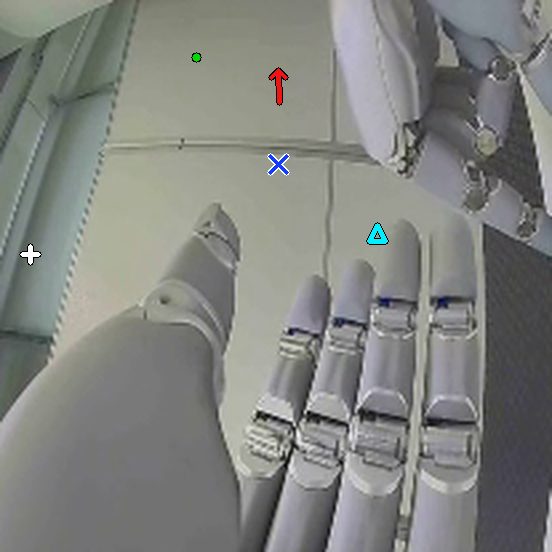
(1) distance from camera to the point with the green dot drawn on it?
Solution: 137 cm.
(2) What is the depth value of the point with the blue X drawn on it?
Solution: 118 cm.
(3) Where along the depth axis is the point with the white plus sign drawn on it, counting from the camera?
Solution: 153 cm.
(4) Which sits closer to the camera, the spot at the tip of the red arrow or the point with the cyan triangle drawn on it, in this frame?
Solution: The point with the cyan triangle drawn on it.
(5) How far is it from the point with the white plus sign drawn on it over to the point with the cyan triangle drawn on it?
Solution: 157 cm.
